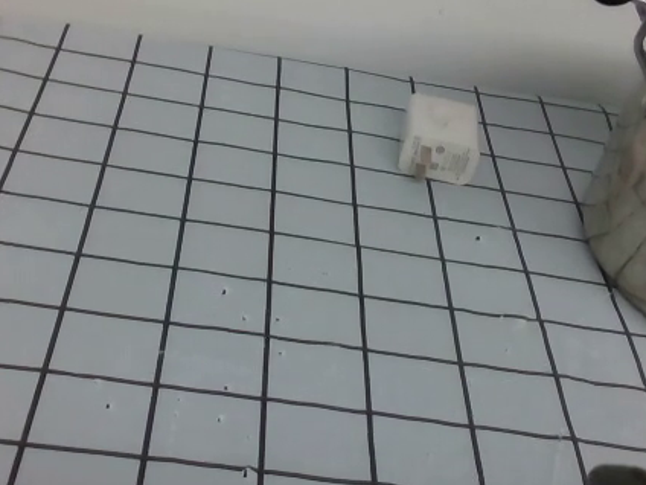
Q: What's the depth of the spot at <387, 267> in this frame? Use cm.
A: 49.9 cm
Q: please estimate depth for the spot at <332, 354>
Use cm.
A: 43.4 cm
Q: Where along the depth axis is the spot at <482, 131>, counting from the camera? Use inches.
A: 25.6 in
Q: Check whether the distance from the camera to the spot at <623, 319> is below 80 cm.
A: yep
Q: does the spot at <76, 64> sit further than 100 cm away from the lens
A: nope
